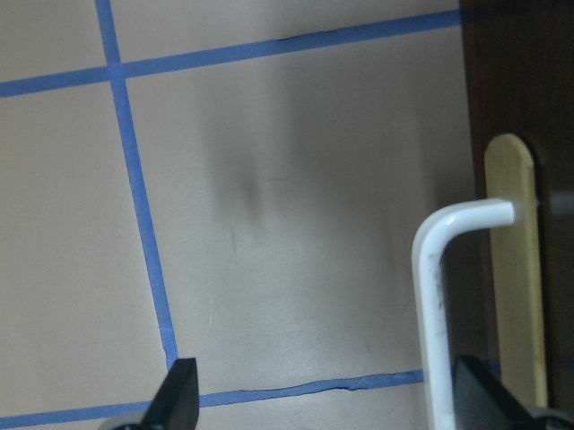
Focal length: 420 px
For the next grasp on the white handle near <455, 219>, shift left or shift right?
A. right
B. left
A
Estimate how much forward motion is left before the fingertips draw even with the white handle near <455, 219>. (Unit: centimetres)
1.7 cm
